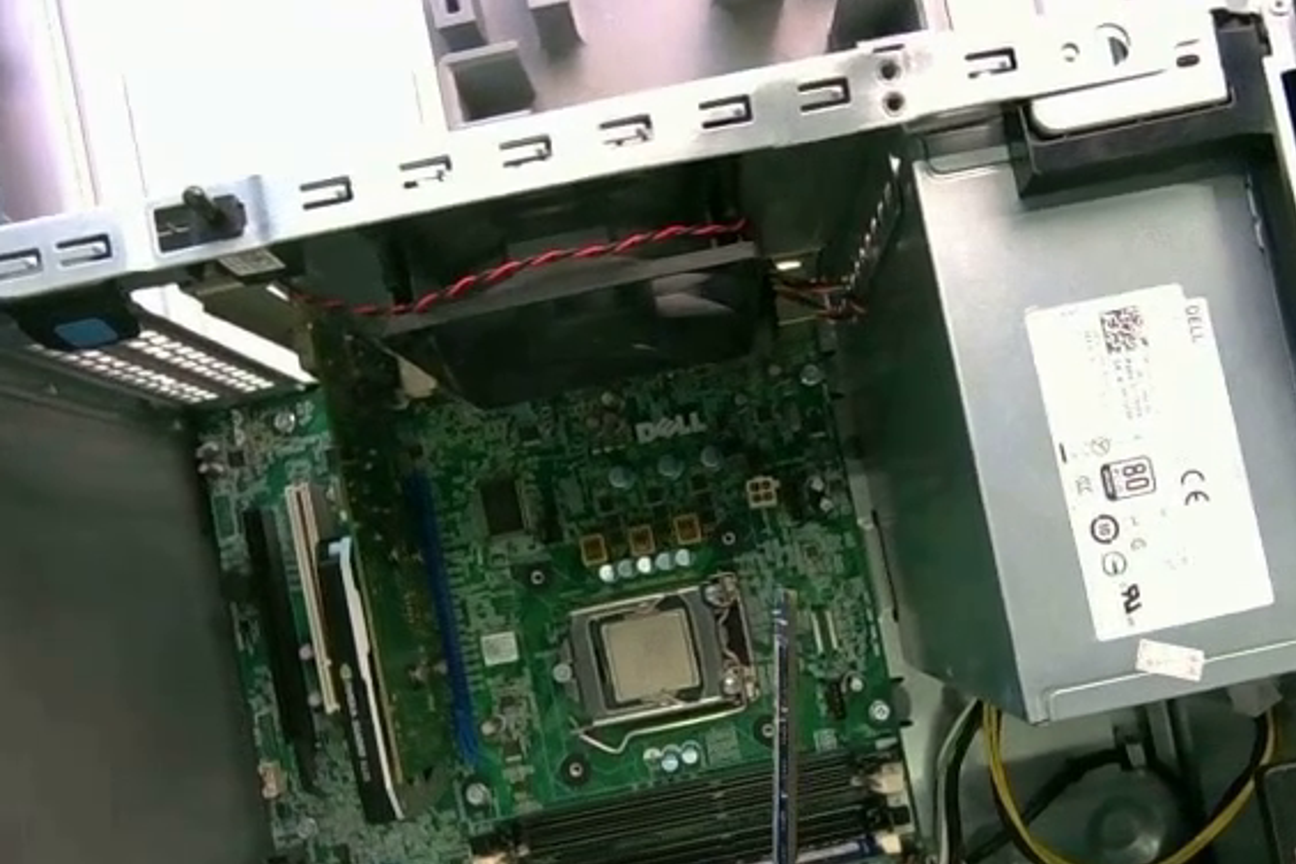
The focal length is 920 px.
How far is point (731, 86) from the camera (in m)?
0.197
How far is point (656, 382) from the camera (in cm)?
35.3
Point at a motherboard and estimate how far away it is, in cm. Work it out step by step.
Pixel: (502, 610)
Edge pixels: (245, 691), (871, 604)
Size in pixels = √((871 − 245)² + (691 − 604)²) = 632 px
Physical size ≈ 24.2 cm
Distance from the camera = focal length × physical size ÷ size in pixels = 920 × 24.2 ÷ 632 = 35.2 cm
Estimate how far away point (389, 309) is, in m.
0.212
